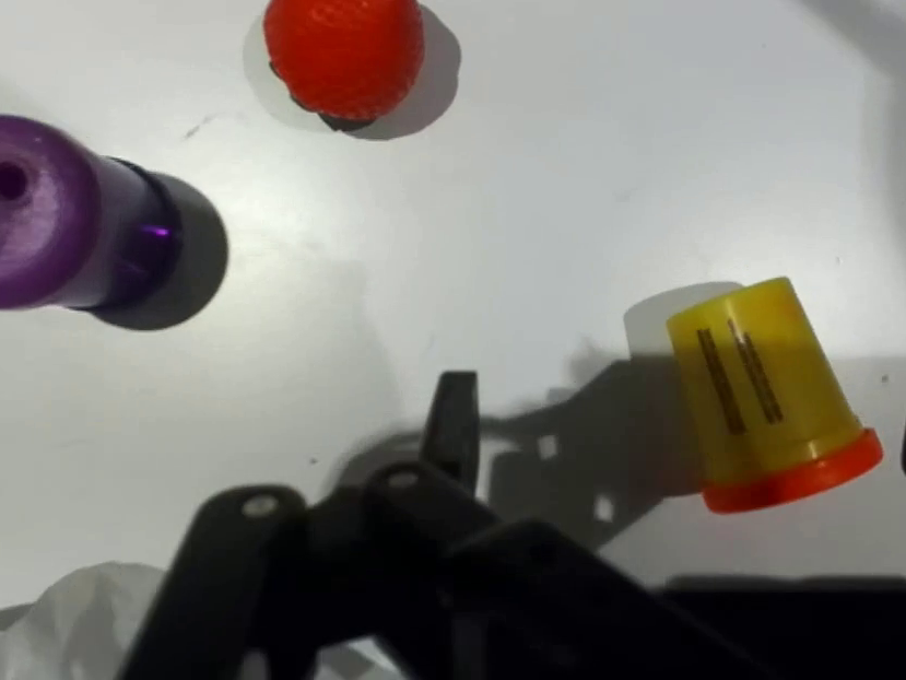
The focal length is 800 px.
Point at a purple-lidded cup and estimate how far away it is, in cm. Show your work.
Location: (33, 224)
Edges: (34, 121), (34, 305)
Apparent size = 305 − 121 = 184 px
Real size ≈ 4.2 cm
Depth = focal length × real size ÷ apparent size = 800 × 4.2 ÷ 184 = 18.3 cm
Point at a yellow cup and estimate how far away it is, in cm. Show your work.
Location: (786, 443)
Edges: (727, 294), (801, 496)
Apparent size = √((801 − 727)² + (496 − 294)²) = 215 px
Real size ≈ 5.6 cm
Depth = focal length × real size ÷ apparent size = 800 × 5.6 ÷ 215 = 20.8 cm
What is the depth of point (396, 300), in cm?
24.6
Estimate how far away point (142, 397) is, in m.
0.239
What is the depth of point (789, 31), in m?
0.257
